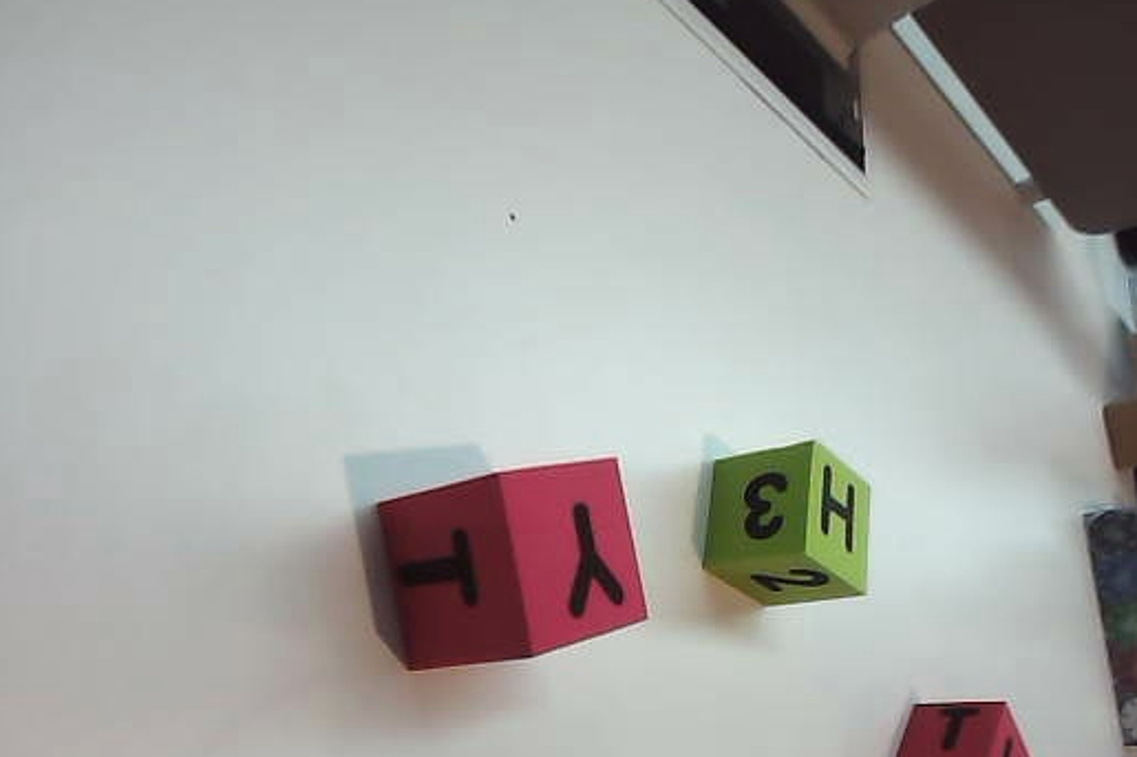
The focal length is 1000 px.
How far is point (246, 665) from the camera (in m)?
0.250
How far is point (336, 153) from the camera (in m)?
0.300
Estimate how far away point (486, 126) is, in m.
0.354
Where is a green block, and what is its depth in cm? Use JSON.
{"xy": [787, 521], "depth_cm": 39.5}
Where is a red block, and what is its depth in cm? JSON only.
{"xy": [513, 563], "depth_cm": 26.0}
